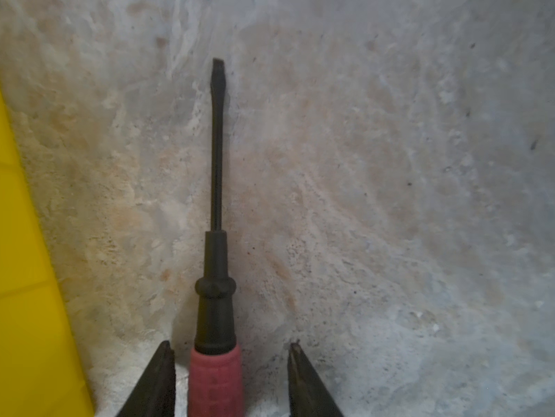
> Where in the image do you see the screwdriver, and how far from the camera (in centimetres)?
(216,378), 8 cm
